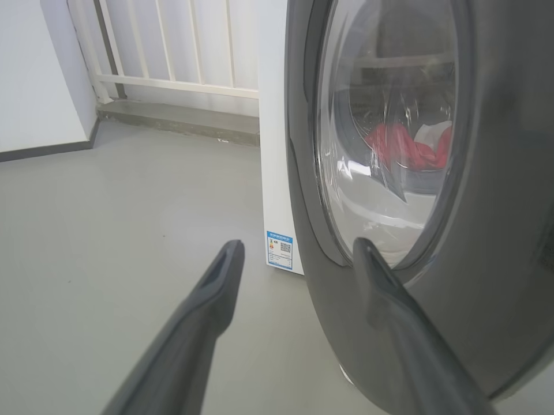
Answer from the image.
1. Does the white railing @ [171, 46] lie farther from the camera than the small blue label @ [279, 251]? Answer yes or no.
Yes.
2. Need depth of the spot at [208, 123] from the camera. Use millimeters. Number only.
1297
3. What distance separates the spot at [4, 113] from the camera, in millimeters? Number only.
1166
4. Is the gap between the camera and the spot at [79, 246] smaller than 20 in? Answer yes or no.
No.
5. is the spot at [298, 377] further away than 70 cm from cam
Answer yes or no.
No.
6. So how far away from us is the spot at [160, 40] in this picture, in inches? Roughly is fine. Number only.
49
